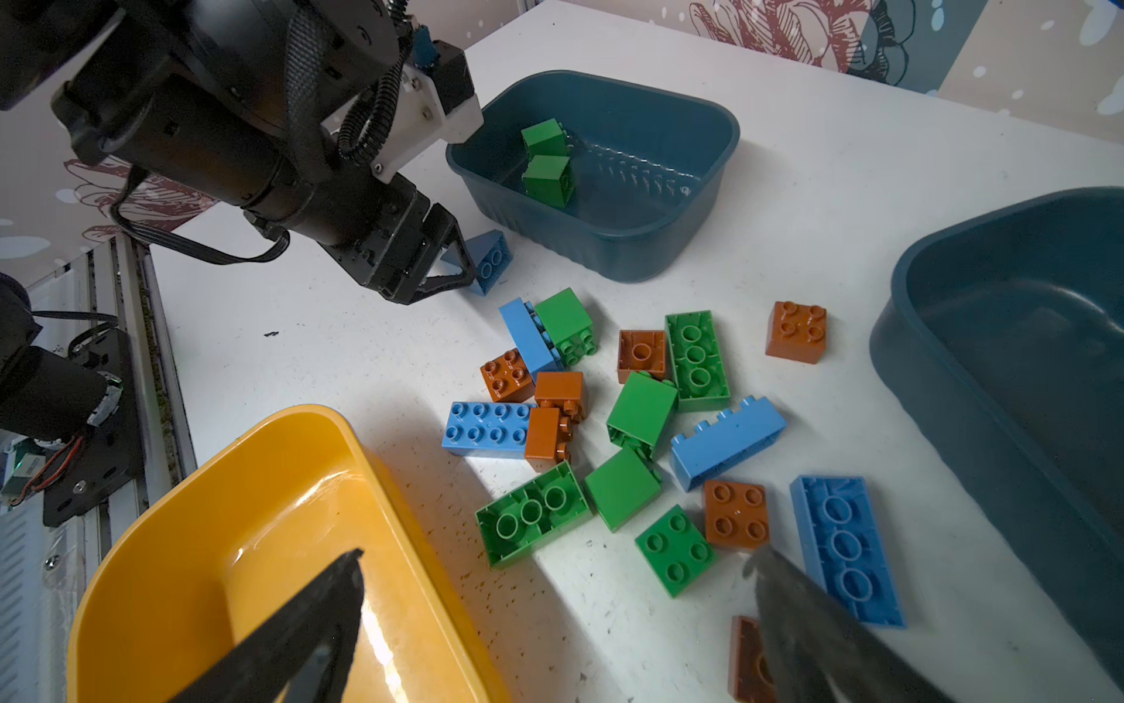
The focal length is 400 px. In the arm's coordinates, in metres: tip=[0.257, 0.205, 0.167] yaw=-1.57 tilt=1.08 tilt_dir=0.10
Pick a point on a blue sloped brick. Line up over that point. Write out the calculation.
Blue sloped brick: at (492, 261)
Where the gripper would land: (608, 608)
Error right in the picture ≈ -0.082 m
Error up in the picture ≈ 0.247 m
Picture right, in the arm's axes = (cos(yaw), sin(yaw)) = (cos(-1.57), sin(-1.57)) = (0.001, -1.000)
Picture up, in the arm's axes = (-sin(yaw), cos(yaw)) = (1.000, 0.001)
Move = error right × picture right + error up × picture up = -0.082 × (0.001, -1.000) + 0.247 × (1.000, 0.001) = (0.247, 0.082) m
Goal = tip + move = (0.257, 0.205) + (0.247, 0.082) = (0.504, 0.287) m
Length of the move = √(0.247² + 0.082²) = 0.260 m
Already lined up (within 0.02 m)? 0.260 ≥ 0.02, so no
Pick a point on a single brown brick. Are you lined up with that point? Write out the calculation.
Single brown brick: at (797, 331)
Where the gripper would land: (608, 608)
Error right in the picture ≈ 0.139 m
Error up in the picture ≈ 0.142 m
Picture right, in the arm's axes = (cos(yaw), sin(yaw)) = (cos(-1.57), sin(-1.57)) = (0.001, -1.000)
Picture up, in the arm's axes = (-sin(yaw), cos(yaw)) = (1.000, 0.001)
Move = error right × picture right + error up × picture up = 0.139 × (0.001, -1.000) + 0.142 × (1.000, 0.001) = (0.142, -0.139) m
Goal = tip + move = (0.257, 0.205) + (0.142, -0.139) = (0.399, 0.066) m
Length of the move = √(0.142² + (-0.139)²) = 0.199 m
Lined up (within 0.02 m)? 0.199 ≥ 0.02, so no
